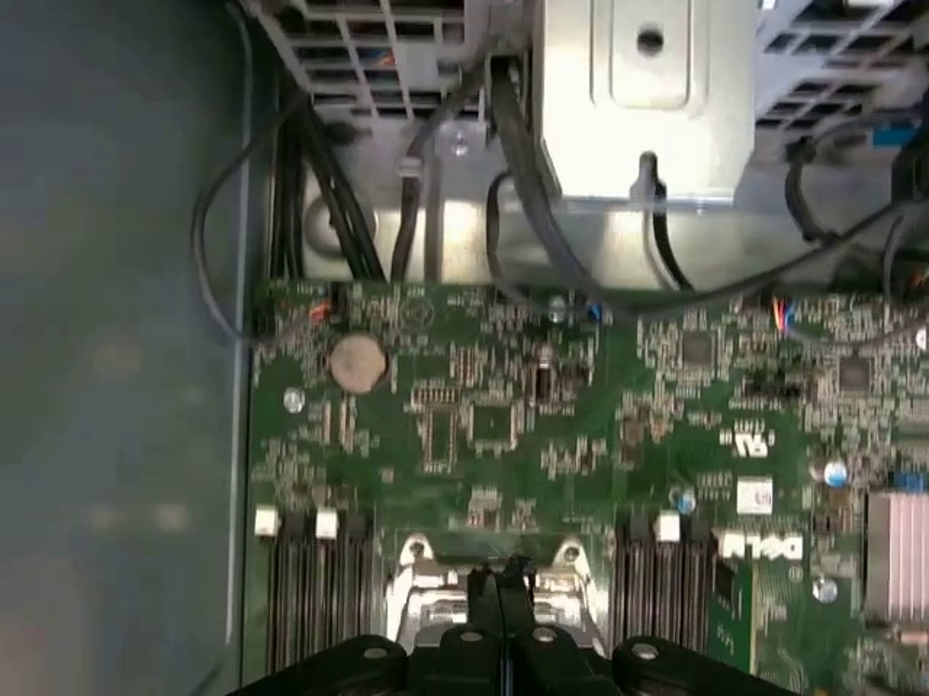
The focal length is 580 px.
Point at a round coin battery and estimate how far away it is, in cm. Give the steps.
Location: (360, 363)
Edge pixels: (337, 382), (379, 340)
Apparent span = √((379 − 337)² + (382 − 340)²) = 59 px
Actual span ≈ 2.1 cm
Distance = focal length × actual span / apparent span = 580 × 2.1 / 59 = 20.6 cm
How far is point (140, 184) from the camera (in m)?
0.143
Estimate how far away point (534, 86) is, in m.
0.137
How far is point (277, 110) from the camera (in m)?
0.196
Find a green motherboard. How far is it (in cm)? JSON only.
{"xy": [495, 421], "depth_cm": 21.1}
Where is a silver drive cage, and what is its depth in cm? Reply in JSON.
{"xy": [645, 102], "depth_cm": 12.9}
